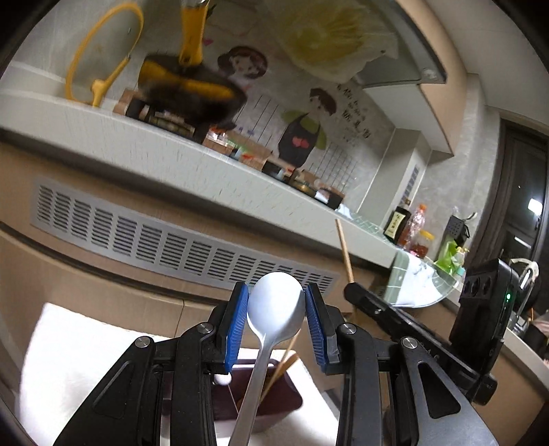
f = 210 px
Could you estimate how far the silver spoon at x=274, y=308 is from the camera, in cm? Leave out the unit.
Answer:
12.0
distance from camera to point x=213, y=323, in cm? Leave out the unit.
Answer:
8.2
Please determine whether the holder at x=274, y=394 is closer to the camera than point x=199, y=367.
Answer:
no
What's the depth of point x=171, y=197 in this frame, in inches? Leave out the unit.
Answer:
9.5
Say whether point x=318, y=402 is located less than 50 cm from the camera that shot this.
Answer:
yes
